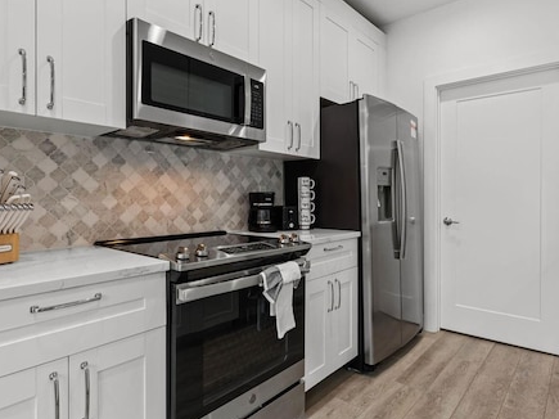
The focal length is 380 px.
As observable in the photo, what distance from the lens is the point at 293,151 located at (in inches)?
101

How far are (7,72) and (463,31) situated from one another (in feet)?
10.9

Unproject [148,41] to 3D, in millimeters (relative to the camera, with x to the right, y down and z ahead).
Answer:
(-571, -731, 1664)

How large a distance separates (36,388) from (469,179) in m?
3.28

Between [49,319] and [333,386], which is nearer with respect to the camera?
[49,319]

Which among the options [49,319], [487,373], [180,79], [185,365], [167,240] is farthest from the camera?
[487,373]

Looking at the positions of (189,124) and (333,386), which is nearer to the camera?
(189,124)

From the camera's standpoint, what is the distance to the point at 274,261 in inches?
73.0

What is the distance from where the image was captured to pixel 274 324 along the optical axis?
1.87 metres

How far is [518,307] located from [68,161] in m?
3.34

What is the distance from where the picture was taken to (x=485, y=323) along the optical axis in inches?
127

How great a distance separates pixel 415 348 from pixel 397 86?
2353mm

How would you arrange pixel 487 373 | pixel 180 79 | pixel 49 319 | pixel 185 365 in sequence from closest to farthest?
pixel 49 319 < pixel 185 365 < pixel 180 79 < pixel 487 373

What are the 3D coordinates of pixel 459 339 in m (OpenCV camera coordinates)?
(1.52, 1.10, 3.24)

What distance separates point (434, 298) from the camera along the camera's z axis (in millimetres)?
3429

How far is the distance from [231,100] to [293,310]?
3.80 feet

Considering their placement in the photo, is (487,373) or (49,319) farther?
(487,373)

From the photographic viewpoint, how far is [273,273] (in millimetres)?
1763

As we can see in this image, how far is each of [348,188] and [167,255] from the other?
147 cm

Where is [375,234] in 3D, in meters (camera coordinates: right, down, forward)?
(0.67, 0.17, 2.67)

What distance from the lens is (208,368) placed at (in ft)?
5.13

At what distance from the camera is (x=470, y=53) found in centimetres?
321

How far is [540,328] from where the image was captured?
2977 mm
